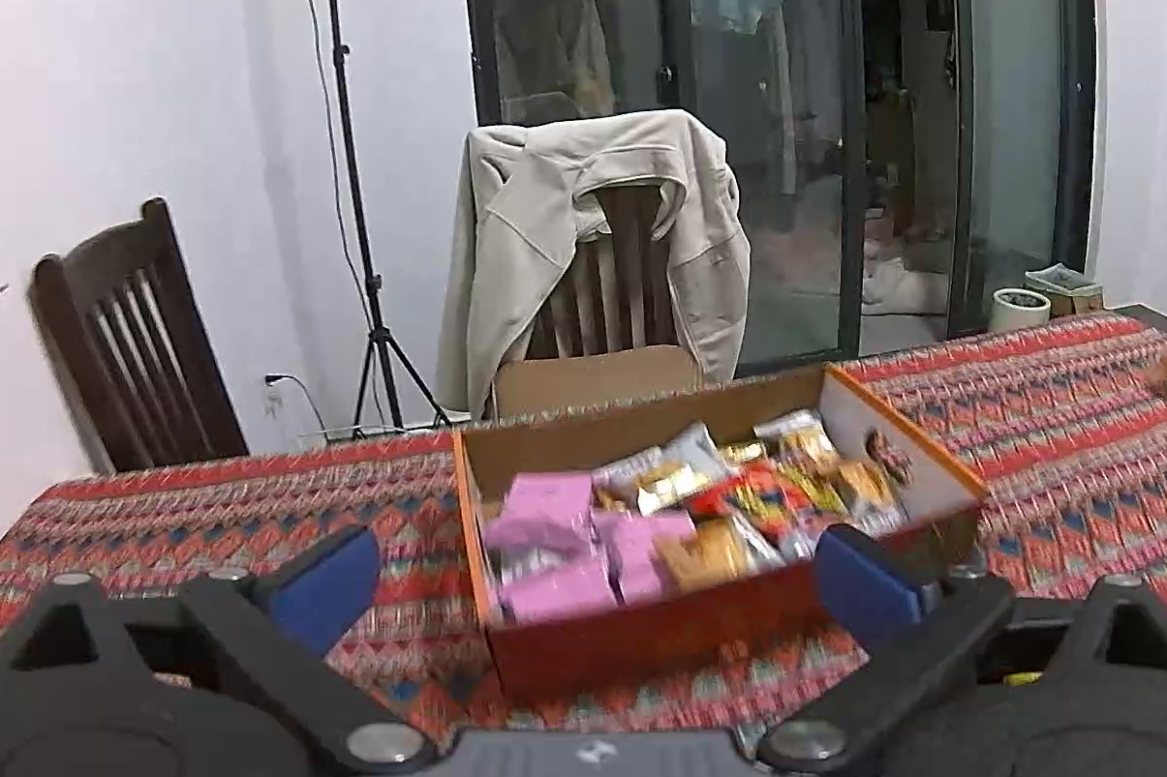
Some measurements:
Q: where is the lilac packet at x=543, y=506 relative to the camera? answer as x, y, z in cm, using x right, y down, z forward.
A: (-3.9, 10.4, 48.8)
